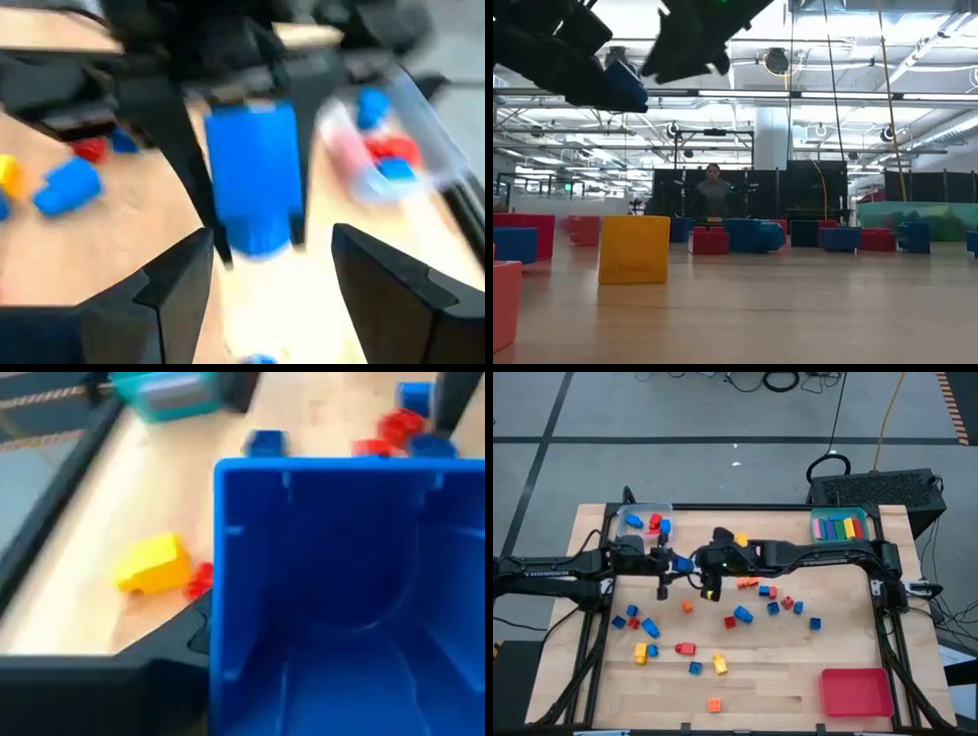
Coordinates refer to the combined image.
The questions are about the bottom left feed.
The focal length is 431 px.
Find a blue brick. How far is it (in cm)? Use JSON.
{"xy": [267, 444], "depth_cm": 41.8}
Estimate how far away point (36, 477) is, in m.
2.112
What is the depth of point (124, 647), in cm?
31.3
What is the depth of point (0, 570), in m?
0.377
